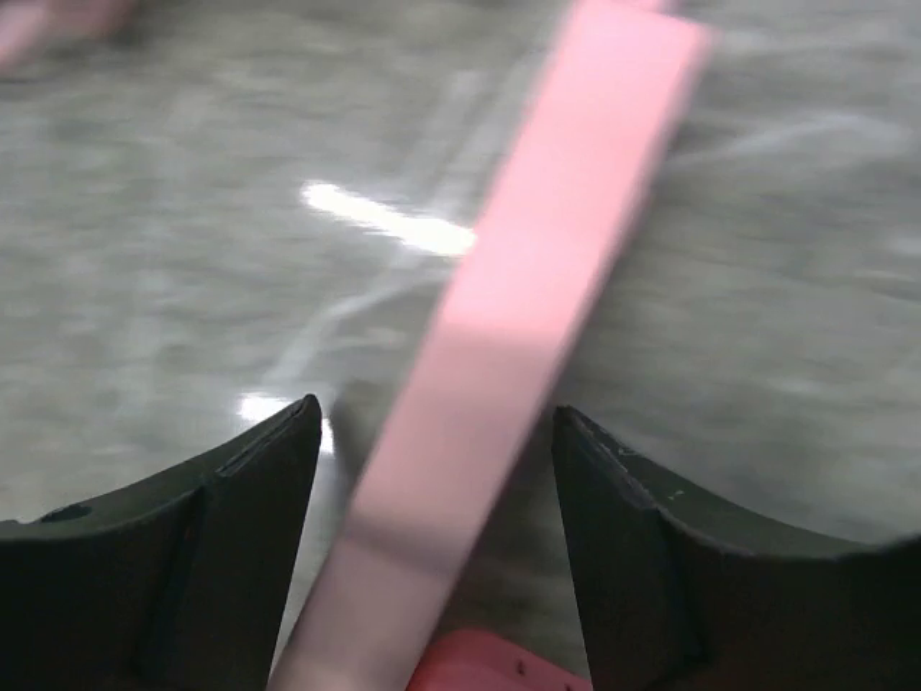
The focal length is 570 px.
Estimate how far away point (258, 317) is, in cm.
16.3
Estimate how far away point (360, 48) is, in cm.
15.8
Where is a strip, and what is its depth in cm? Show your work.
Pixel: (570, 186)
Endpoints: (428, 332), (550, 387)
Size in pixels = sqrt((550 - 428)**2 + (387 - 332)**2) = 134 px
True size ~ 2.7 cm
Distance = focal length * true size / size in pixels = 570 * 2.7 / 134 = 11.5 cm
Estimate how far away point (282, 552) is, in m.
0.12
